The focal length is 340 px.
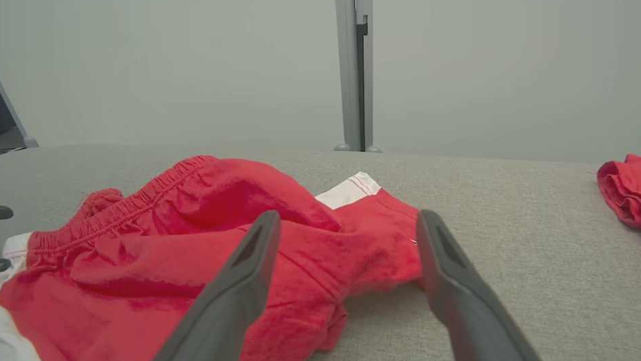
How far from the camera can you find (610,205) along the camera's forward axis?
0.272 m

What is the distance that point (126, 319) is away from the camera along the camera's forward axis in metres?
0.165

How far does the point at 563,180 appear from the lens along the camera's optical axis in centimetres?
32.3

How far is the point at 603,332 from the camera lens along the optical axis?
0.169 m

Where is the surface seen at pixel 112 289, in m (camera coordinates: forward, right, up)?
(0.194, -0.118, -0.062)

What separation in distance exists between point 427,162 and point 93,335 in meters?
0.337

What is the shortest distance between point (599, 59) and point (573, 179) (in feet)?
1.243

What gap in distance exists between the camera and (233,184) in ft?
0.748

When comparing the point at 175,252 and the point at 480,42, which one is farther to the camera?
the point at 480,42

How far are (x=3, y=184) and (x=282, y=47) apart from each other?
0.509 m

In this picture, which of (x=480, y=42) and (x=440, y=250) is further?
(x=480, y=42)

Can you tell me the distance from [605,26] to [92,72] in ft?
3.599

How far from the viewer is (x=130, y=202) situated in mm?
255

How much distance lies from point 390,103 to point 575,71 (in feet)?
1.105

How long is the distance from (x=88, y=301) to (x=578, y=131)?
30.40 inches

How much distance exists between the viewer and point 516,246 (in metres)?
0.234

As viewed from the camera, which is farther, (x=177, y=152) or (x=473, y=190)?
(x=177, y=152)

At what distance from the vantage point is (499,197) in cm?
29.7

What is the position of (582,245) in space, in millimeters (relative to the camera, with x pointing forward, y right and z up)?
(230, 193, -48)

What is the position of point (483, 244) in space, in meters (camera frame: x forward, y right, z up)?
(0.239, 0.120, -0.047)

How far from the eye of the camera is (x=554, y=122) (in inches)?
24.32

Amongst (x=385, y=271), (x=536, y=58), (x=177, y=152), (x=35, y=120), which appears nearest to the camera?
(x=385, y=271)

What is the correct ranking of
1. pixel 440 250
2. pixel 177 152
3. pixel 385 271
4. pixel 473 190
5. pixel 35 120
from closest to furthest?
pixel 440 250 → pixel 385 271 → pixel 473 190 → pixel 177 152 → pixel 35 120
